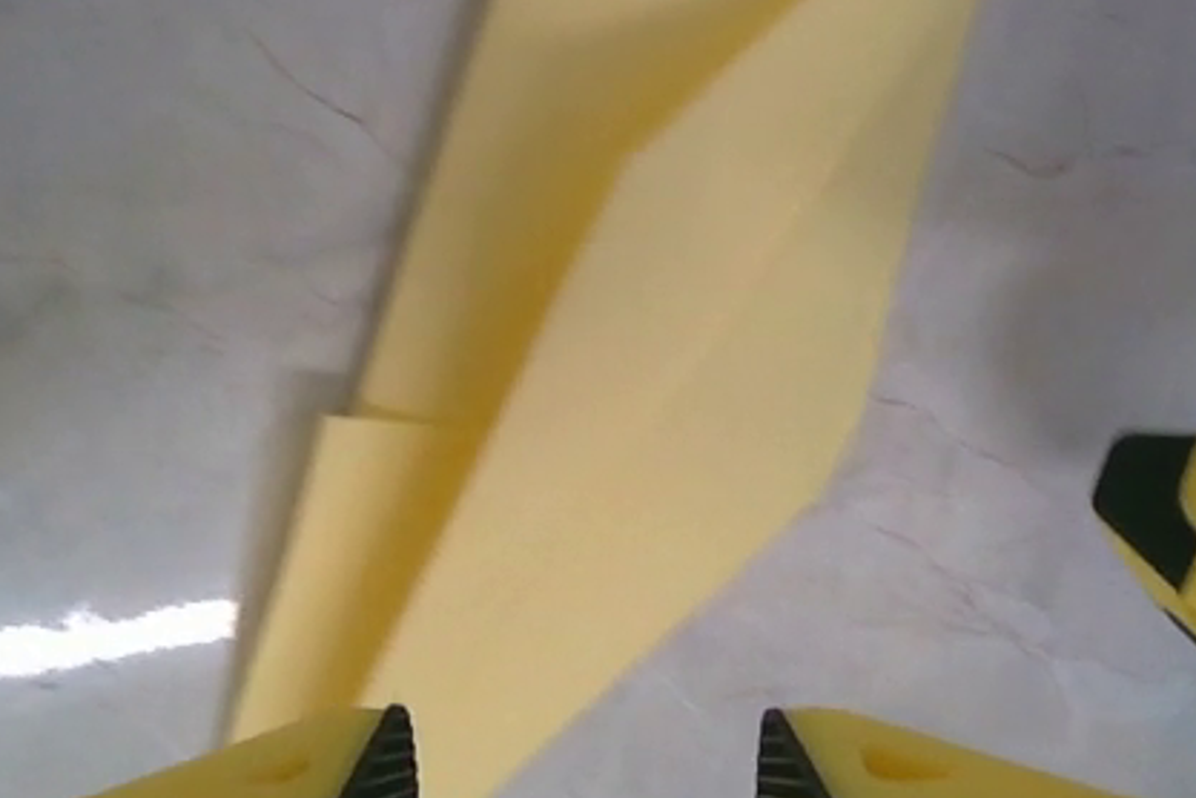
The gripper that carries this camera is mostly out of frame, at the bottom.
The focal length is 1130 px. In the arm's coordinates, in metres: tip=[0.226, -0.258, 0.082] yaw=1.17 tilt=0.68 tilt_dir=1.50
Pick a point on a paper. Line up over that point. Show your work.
Paper: pixel (663, 279)
Spot straight below the gripper: (269, 521)
Offset right in the picture ≈ 0.063 m
Offset up in the picture ≈ 0.023 m
Picture right, in the arm's axes = (cos(yaw), sin(yaw)) = (cos(1.17), sin(1.17)) = (0.390, 0.921)
Picture up, in the arm's axes = (-sin(yaw), cos(yaw)) = (-0.921, 0.390)
Move = offset right × picture right + offset up × picture up = 0.063 × (0.390, 0.921) + 0.023 × (-0.921, 0.390) = (0.003, 0.067) m
New position = tip + move = (0.226, -0.258) + (0.003, 0.067) = (0.229, -0.191) m
Length of the move = √(0.003² + 0.067²) = 0.067 m
Lined up to begin with (within 0.02 m)? 0.067 ≥ 0.02, so no
